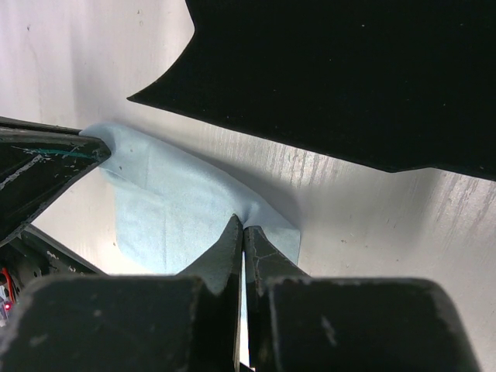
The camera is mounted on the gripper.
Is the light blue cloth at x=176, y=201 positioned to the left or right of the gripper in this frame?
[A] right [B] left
B
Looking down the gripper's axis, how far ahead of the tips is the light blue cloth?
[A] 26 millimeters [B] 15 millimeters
A
